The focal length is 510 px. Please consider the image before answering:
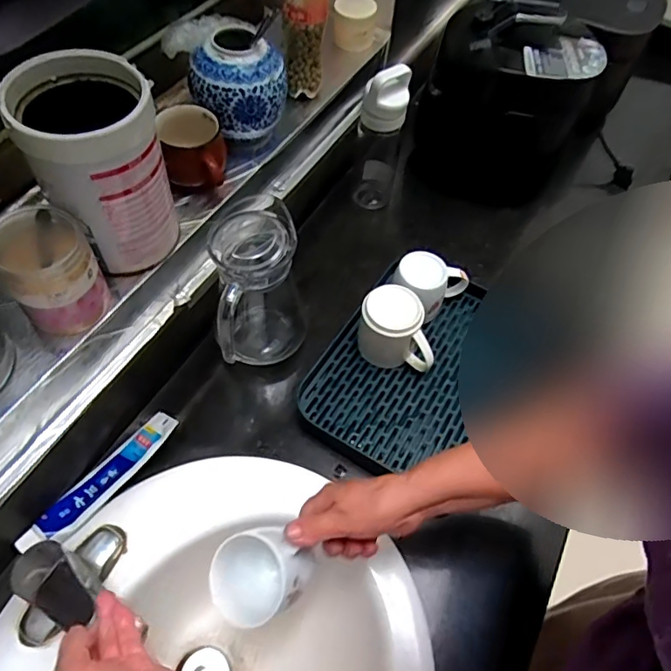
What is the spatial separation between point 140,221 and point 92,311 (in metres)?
0.104

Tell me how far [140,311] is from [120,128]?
243 millimetres

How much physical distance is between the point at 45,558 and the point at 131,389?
0.720ft

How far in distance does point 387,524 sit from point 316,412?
242 millimetres

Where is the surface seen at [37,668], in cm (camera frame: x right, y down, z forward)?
(-29.4, 32.8, 48.8)

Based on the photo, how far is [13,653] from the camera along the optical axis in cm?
48.9

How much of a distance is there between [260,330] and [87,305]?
260 mm

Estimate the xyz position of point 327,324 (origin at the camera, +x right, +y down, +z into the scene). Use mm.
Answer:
(-12, -17, 766)

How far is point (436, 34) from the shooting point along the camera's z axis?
3.365 feet

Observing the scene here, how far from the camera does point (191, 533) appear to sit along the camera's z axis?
0.570m

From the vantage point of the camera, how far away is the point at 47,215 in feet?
1.592

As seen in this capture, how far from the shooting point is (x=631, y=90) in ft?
3.994

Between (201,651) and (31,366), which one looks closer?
(31,366)

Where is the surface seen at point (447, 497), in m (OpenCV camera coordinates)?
(0.096, 0.140, 0.436)

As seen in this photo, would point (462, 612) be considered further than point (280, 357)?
No

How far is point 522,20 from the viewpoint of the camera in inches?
29.44

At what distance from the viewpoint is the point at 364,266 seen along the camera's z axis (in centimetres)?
83.3

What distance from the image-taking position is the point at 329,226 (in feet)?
2.780

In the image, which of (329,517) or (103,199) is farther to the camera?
(103,199)

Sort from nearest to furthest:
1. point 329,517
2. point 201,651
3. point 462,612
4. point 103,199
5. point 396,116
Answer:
point 329,517, point 103,199, point 462,612, point 201,651, point 396,116

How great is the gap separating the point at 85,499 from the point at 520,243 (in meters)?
0.772

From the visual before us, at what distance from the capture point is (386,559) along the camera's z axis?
1.864ft

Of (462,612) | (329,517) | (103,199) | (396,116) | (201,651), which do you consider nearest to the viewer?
(329,517)
